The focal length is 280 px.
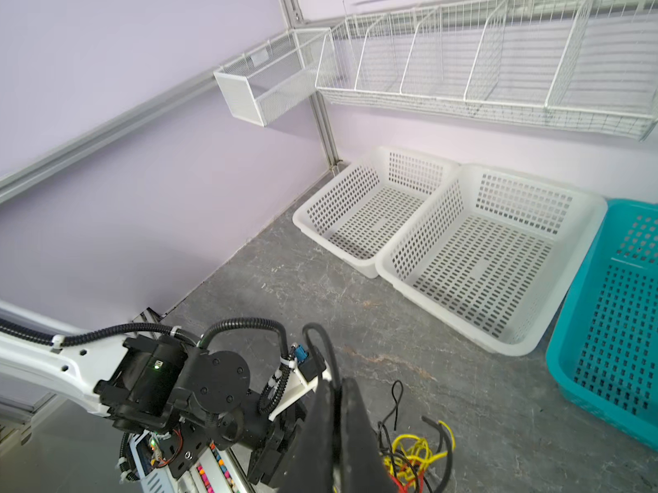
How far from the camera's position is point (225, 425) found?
282 millimetres

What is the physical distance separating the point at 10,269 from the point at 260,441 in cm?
59.2

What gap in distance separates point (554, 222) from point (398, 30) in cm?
48.5

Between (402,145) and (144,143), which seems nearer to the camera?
(144,143)

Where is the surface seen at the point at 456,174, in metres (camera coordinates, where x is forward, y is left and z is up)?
(0.603, -0.283, 0.151)

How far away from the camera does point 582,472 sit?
1.155 feet

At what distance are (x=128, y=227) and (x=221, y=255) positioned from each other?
0.803 feet

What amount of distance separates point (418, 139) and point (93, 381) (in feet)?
2.484

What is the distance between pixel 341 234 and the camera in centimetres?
73.3

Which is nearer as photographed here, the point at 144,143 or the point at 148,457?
the point at 148,457

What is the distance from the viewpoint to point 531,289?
499 mm

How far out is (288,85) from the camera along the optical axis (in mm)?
625

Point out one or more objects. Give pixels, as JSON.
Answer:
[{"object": "thin black cable", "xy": [329, 347]}]

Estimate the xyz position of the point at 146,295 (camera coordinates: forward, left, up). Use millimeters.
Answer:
(726, 469, -116)

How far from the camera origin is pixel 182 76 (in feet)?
2.019

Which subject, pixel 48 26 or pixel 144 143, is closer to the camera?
pixel 48 26

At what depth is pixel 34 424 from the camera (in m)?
0.627

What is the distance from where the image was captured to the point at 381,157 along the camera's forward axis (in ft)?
2.565
